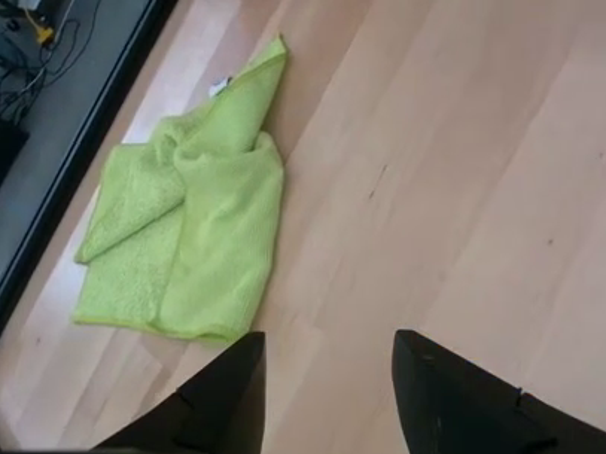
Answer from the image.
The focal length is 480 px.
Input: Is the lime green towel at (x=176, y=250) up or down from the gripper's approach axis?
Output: down
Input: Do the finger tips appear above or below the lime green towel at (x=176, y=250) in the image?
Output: below
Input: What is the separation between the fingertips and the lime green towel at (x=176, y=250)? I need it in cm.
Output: 27.6
